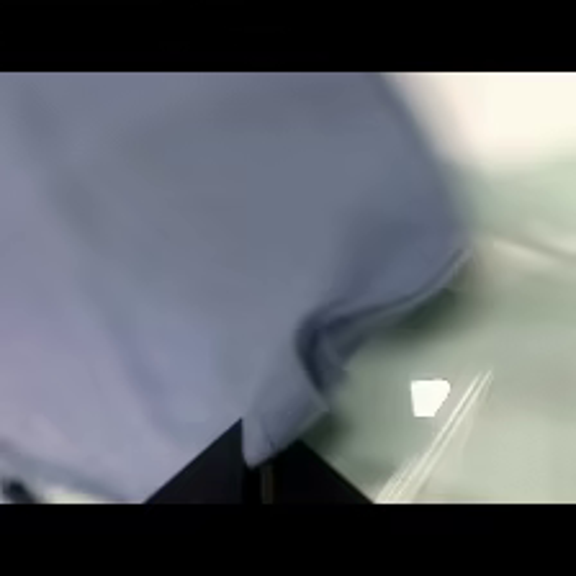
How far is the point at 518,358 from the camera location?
0.479 ft

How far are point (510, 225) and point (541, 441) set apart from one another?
6.0cm

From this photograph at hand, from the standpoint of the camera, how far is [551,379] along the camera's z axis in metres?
0.143

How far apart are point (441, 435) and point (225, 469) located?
0.067 m

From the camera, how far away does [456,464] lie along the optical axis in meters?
0.175

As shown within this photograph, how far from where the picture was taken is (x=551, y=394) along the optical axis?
0.475 ft

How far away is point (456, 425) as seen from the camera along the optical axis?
16.8 centimetres

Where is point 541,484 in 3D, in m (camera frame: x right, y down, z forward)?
(0.079, 0.045, 0.160)

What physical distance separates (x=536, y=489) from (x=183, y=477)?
9.6 cm

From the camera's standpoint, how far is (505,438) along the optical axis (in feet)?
0.524

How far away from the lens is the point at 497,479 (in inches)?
6.62

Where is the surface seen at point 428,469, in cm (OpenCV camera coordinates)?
(5.5, 4.6, 18.2)

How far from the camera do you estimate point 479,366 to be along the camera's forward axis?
155mm

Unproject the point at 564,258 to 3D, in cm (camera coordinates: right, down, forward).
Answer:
(6.8, -1.3, 12.7)

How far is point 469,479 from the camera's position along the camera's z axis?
17.5cm

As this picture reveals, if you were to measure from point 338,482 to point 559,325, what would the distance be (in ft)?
0.206
